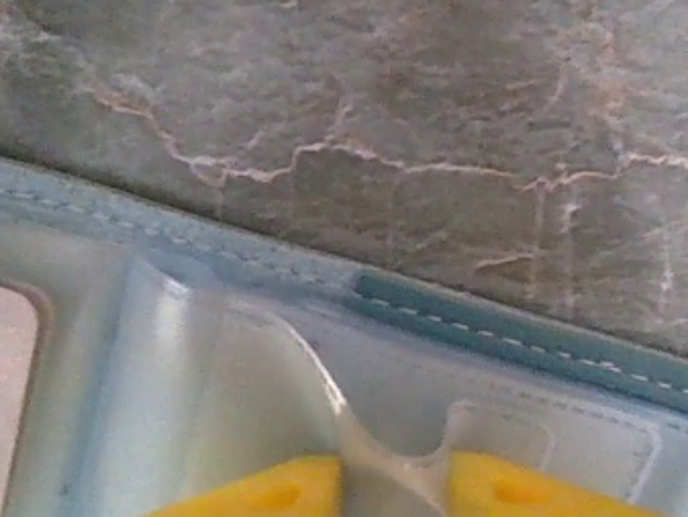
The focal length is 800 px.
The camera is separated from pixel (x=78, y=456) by 4.0 inches.
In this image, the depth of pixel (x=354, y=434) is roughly 3.8 inches.
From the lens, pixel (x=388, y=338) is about 3.7 inches away.
